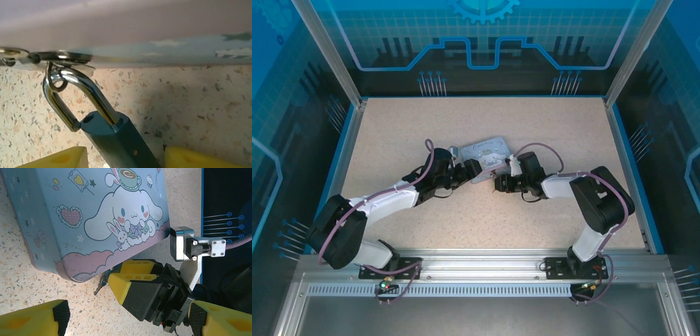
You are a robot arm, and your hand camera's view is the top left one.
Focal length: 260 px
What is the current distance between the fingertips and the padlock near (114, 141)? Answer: 1.8 centimeters
